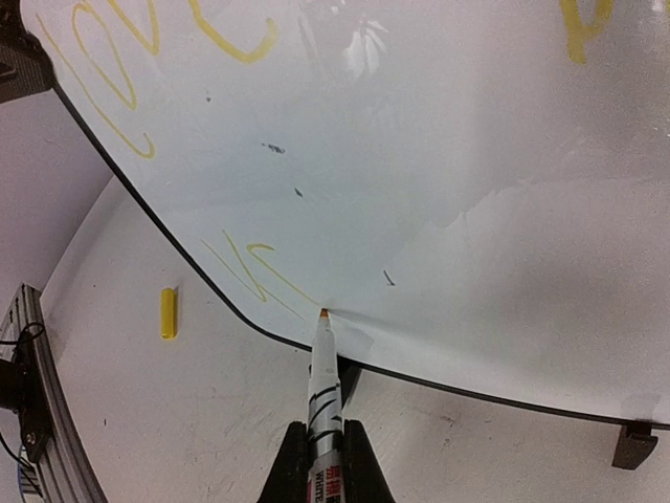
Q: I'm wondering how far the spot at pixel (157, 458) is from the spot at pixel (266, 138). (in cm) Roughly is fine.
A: 26 cm.
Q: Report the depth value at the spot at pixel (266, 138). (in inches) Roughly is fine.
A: 3 in.
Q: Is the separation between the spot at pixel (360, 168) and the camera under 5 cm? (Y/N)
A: N.
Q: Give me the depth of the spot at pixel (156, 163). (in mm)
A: 109 mm.
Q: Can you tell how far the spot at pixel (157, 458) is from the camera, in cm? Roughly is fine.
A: 23 cm.
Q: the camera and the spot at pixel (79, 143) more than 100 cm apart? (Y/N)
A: N.
